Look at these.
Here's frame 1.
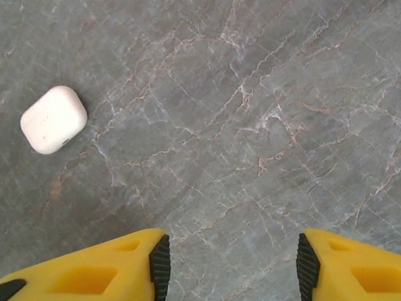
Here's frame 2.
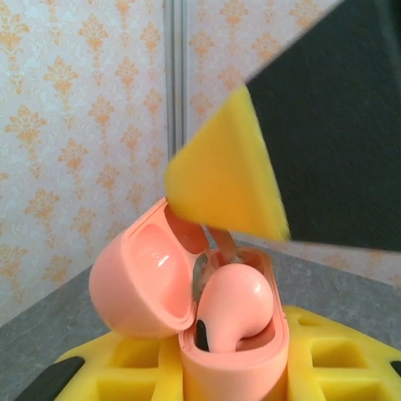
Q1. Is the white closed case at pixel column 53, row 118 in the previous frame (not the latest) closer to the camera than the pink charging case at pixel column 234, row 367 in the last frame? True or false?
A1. false

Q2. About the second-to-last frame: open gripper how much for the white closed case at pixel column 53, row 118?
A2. around 6.1 centimeters

